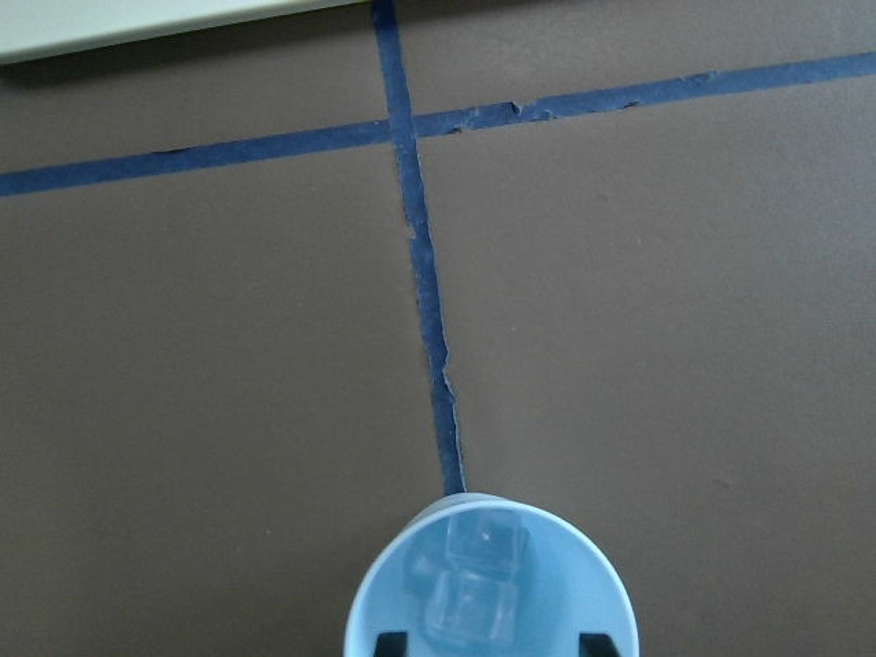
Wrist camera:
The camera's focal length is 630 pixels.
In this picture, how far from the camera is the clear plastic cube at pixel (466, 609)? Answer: 24.3 cm
